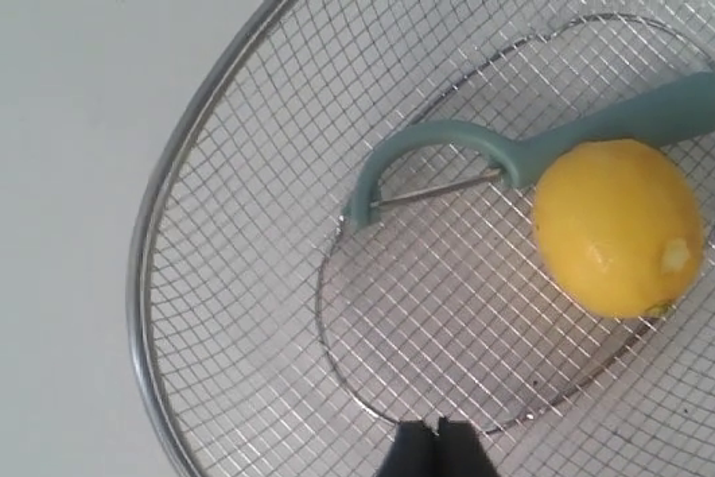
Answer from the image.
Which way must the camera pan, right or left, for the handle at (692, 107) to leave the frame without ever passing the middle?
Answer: left
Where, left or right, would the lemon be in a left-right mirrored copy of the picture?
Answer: left
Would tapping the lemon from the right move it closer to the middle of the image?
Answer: yes
